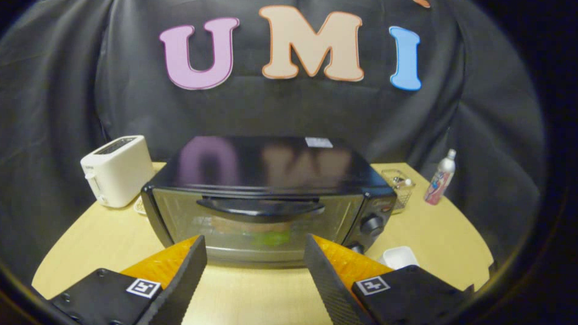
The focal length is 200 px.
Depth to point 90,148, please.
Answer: Approximately 51.2 centimeters.
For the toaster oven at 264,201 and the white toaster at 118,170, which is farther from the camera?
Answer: The white toaster.
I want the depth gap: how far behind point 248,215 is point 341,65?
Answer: Approximately 39.4 centimeters.
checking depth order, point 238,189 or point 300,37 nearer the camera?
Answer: Point 238,189.
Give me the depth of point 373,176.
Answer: Approximately 26.4 centimeters.
